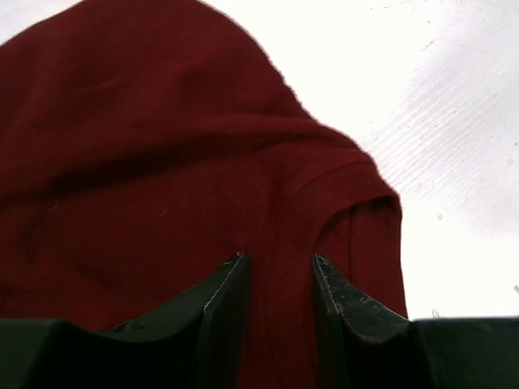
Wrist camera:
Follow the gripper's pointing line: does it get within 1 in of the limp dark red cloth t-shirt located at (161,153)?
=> No
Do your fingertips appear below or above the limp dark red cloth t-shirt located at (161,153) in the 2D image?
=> Below
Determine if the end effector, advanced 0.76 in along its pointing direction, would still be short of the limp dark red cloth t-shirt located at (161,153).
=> Yes
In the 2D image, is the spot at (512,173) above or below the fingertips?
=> Above
